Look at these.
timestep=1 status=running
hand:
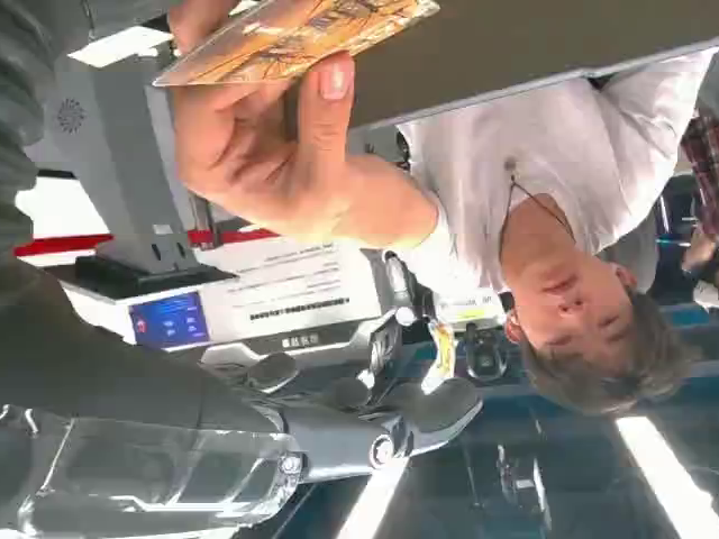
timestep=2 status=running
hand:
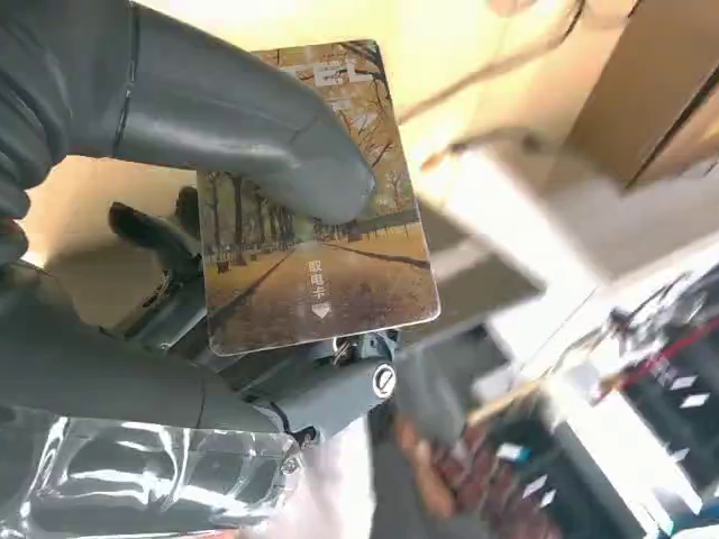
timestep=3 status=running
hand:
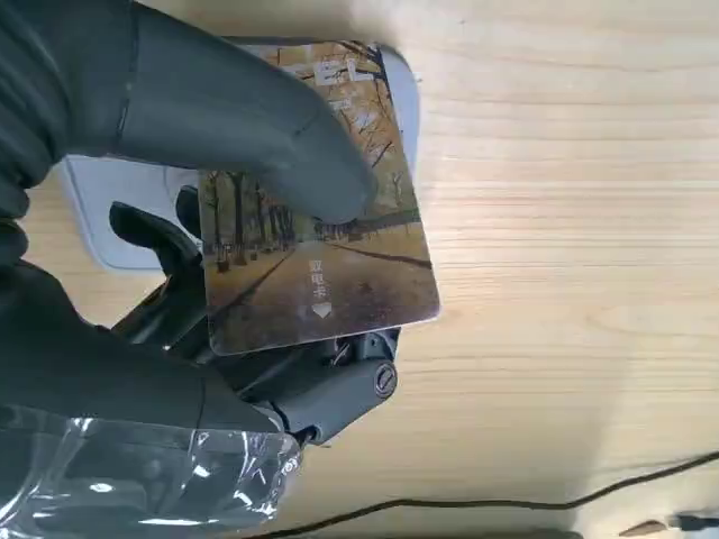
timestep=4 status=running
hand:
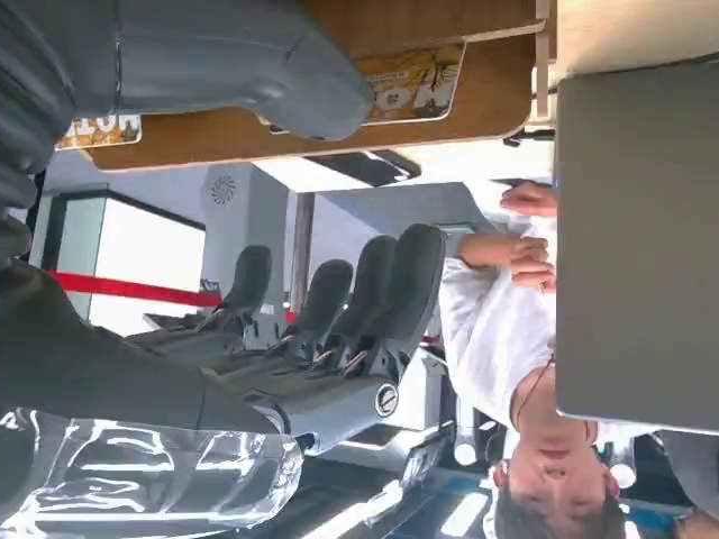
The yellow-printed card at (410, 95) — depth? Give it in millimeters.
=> Maybe 135mm.
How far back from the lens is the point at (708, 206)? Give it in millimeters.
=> I'd say 275mm.
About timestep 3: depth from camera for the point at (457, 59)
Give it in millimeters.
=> The depth is 165mm.
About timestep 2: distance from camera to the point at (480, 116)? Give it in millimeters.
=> About 562mm from the camera.
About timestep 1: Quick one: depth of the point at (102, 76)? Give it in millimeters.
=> 1318mm, roughly.
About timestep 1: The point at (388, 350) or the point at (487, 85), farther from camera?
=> I think the point at (388, 350).
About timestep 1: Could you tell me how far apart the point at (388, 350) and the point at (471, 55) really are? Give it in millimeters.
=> Best guess: 4948mm.
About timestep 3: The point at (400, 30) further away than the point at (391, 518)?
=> no
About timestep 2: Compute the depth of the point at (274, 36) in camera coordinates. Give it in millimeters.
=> I'd estimate 365mm.
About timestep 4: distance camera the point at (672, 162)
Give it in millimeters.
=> 296mm or so.
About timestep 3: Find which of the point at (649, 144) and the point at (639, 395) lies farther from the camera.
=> The point at (639, 395) is more distant.
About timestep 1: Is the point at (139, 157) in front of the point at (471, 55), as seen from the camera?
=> no
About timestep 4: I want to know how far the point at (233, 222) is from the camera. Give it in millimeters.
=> I'd estimate 1462mm.
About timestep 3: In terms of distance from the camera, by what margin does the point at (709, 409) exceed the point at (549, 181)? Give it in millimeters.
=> About 113mm.
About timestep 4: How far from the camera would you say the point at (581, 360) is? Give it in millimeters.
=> Around 249mm.
